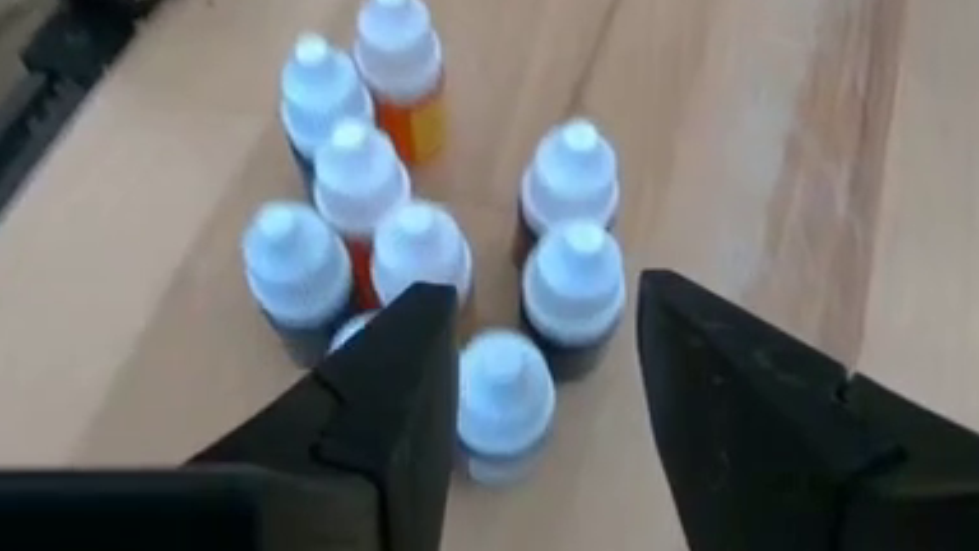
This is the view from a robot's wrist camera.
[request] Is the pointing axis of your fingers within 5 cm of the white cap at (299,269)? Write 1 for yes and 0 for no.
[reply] 1
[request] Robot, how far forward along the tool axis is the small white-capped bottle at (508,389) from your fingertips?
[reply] 0.8 cm
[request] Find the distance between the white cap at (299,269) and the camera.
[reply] 13.6 cm
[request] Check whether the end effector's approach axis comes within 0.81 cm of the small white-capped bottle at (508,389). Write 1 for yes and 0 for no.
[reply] 0
